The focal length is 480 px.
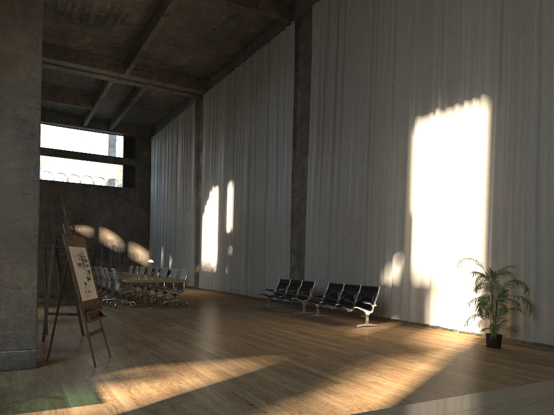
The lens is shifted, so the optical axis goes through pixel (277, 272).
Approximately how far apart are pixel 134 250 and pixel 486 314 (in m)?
24.8

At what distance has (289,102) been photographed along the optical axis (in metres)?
14.7

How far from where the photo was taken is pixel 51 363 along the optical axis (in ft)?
18.5

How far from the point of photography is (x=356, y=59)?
11.9 m

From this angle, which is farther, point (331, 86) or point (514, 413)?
point (331, 86)

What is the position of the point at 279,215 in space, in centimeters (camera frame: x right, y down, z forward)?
(9, -177, 1506)

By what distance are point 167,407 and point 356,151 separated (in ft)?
30.5

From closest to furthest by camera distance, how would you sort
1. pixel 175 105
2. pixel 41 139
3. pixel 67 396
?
pixel 67 396 < pixel 175 105 < pixel 41 139

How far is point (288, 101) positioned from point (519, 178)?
8.50m

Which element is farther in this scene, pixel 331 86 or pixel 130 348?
pixel 331 86

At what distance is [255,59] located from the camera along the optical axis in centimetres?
1675

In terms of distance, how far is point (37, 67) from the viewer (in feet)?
17.3

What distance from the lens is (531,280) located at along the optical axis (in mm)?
7843

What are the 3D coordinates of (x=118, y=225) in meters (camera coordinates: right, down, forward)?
(-9.54, -2.77, 28.57)

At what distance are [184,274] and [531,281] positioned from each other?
28.3 ft

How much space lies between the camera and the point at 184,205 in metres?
23.0

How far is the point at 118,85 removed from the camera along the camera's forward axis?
72.3 ft

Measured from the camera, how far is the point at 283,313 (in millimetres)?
12101

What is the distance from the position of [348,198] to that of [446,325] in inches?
168

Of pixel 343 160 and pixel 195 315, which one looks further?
pixel 343 160

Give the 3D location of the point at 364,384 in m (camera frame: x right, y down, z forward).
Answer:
(0.93, 1.19, 5.03)

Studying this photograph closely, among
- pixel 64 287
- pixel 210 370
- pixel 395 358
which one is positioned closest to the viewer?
pixel 210 370

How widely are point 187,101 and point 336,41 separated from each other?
41.8 ft
